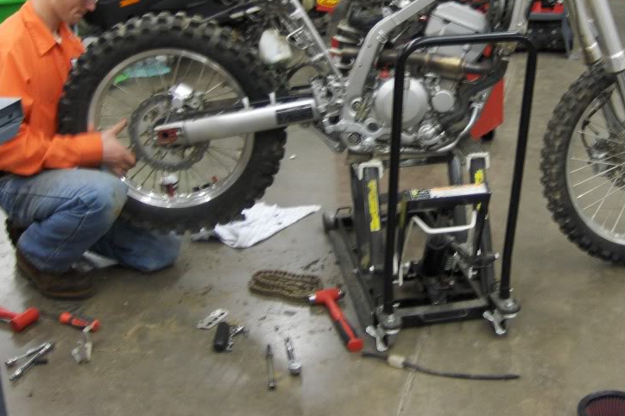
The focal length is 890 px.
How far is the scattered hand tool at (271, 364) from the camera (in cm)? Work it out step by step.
Opposite edges: (268, 343), (272, 390)
Physical span across the line of sight: about 12.0 cm
Span in the image = sqrt((272 - 268)^2 + (390 - 343)^2) = 47 px
Depth = focal length * physical span / span in the image = 890 * 12.0 / 47 = 227.2 cm
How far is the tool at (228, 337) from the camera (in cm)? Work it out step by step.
Opposite edges: (214, 332), (244, 332)
Physical span across the line of sight: about 8.1 cm
Span in the image = 244 - 214 = 30 px
Depth = focal length * physical span / span in the image = 890 * 8.1 / 30 = 240.3 cm
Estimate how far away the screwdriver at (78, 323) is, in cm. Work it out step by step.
Opposite edges: (57, 316), (99, 328)
Physical span across the line of sight: about 12.0 cm
Span in the image = sqrt((99 - 57)^2 + (328 - 316)^2) = 44 px
Depth = focal length * physical span / span in the image = 890 * 12.0 / 44 = 242.7 cm
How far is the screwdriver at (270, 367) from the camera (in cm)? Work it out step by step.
Opposite edges: (268, 343), (272, 390)
Physical span across the line of sight: about 12.0 cm
Span in the image = sqrt((272 - 268)^2 + (390 - 343)^2) = 47 px
Depth = focal length * physical span / span in the image = 890 * 12.0 / 47 = 227.2 cm
